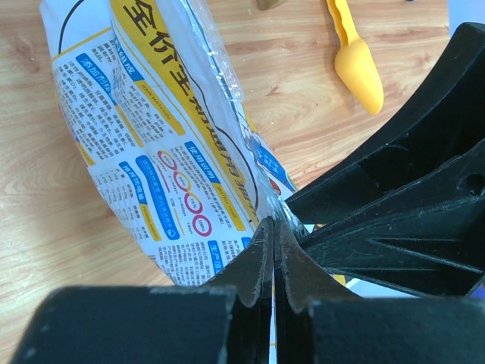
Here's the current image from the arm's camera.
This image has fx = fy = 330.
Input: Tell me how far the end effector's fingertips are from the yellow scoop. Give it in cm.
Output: 41.4 centimeters.
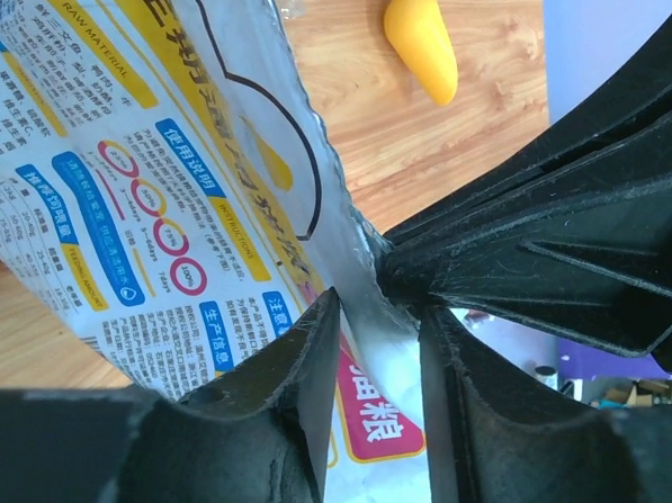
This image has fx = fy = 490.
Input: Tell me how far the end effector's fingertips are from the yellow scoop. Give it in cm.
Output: 39.6 centimeters.
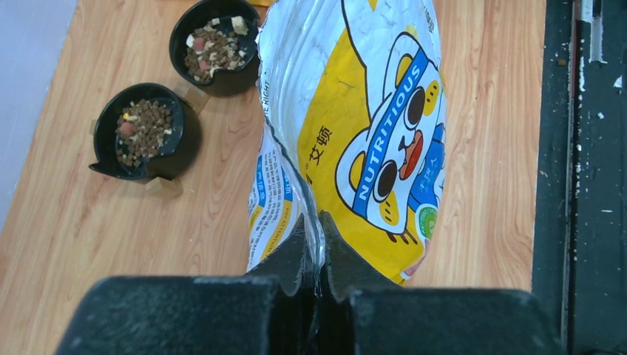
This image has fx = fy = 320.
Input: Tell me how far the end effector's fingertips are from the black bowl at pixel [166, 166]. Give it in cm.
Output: 30.0 centimeters.
